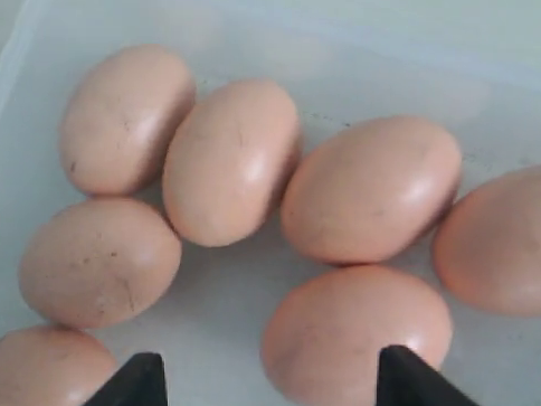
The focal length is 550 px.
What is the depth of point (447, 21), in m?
0.212
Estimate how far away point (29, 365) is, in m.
0.180
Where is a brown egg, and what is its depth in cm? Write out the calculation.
Location: (325, 336)
Endpoints: (275, 386), (431, 287)
Size in the image = √((431 − 275)² + (386 − 287)²) = 185 px
Physical size ≈ 5.4 cm
Distance = focal length × physical size ÷ size in the image = 550 × 5.4 ÷ 185 = 16.1 cm
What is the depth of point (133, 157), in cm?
18.6
